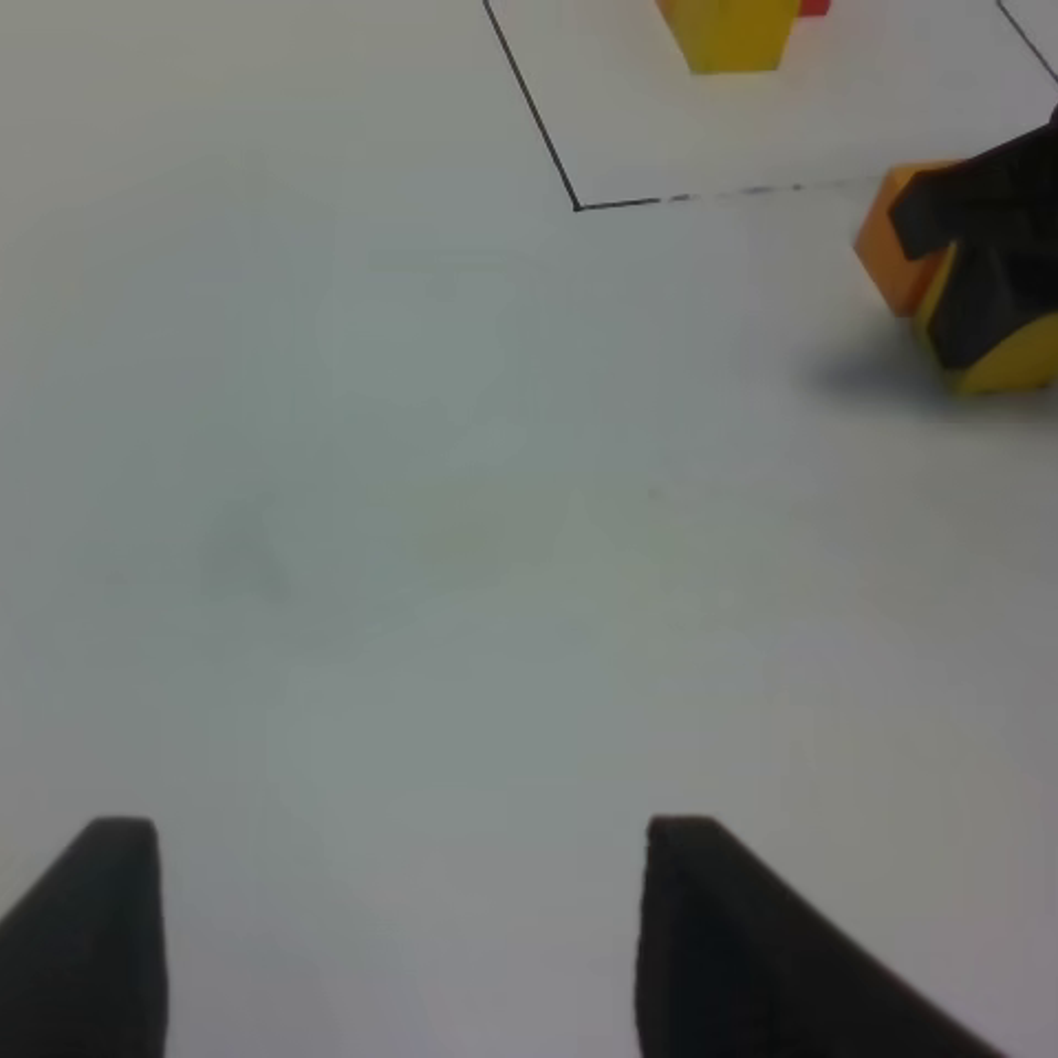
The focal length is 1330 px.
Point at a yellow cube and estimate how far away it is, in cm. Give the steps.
Position in the image: (726, 34)
Opposite edges: (675, 37), (787, 37)
Size in pixels = 787 - 675 = 112 px
Real size: about 5.0 cm
Depth = focal length * real size / size in pixels = 1330 * 5.0 / 112 = 59.4 cm
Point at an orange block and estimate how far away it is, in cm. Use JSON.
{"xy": [902, 281], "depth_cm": 49.7}
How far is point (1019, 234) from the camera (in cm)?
42.2
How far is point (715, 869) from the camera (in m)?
0.107
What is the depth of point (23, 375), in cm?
47.7
